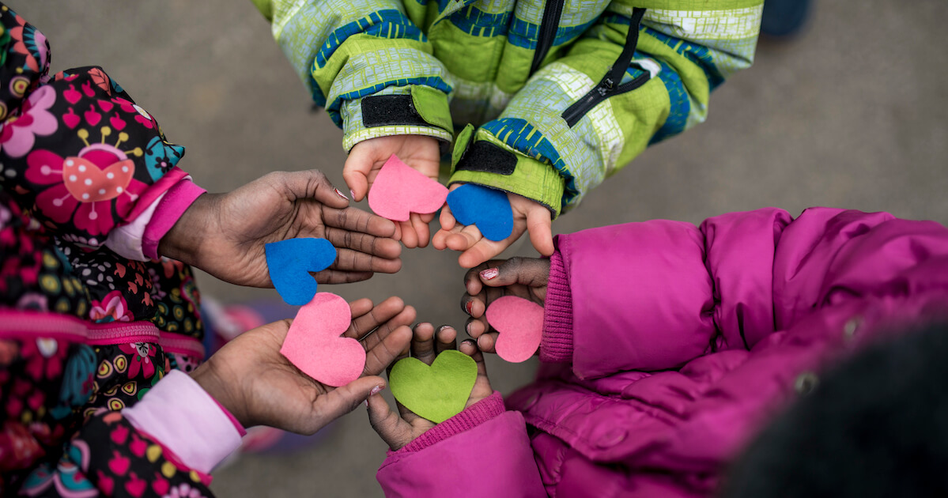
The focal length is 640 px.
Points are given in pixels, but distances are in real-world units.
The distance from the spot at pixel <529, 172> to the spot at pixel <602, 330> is 0.11 m.
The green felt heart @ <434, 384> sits 0.43 m from the camera.
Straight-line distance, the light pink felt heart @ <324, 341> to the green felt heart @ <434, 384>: 0.08 m.
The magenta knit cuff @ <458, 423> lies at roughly 0.40 m from the camera.
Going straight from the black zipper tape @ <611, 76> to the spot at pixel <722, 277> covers 0.16 m.
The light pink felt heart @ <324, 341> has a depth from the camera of 0.43 m.
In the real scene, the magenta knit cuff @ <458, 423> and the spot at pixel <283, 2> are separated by 0.30 m, point to point.
